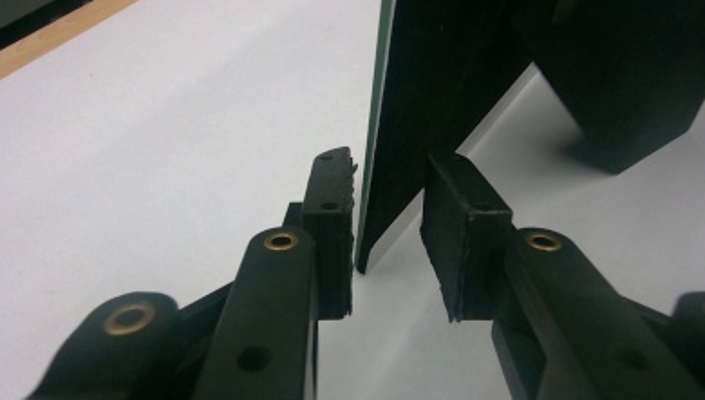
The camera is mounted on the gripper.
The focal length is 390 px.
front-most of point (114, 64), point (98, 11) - point (114, 64)
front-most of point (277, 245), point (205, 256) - point (277, 245)
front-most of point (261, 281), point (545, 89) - point (261, 281)
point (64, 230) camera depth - 18.7 cm
